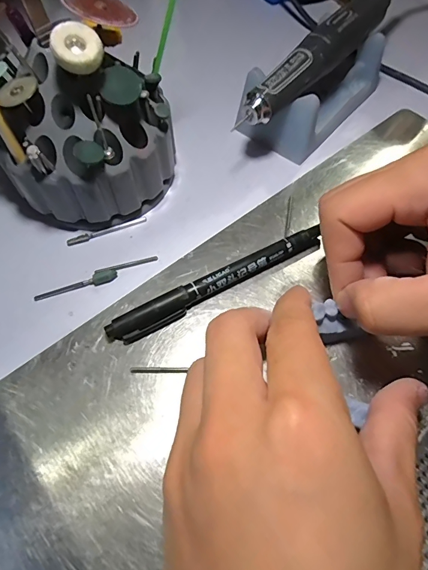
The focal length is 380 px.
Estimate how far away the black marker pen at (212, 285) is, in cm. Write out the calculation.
Edge pixels: (107, 339), (320, 232)
Physical size across the line of sight ≈ 13.2 cm
Size in pixels = √((320 − 107)² + (339 − 232)²) = 238 px
Depth = focal length × physical size ÷ size in pixels = 380 × 13.2 ÷ 238 = 21.1 cm
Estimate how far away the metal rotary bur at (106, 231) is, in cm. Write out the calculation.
Edge pixels: (66, 243), (146, 217)
Physical size across the line of sight ≈ 5.3 cm
Size in pixels = √((146 − 66)² + (243 − 217)²) = 84 px
Depth = focal length × physical size ÷ size in pixels = 380 × 5.3 ÷ 84 = 24.0 cm
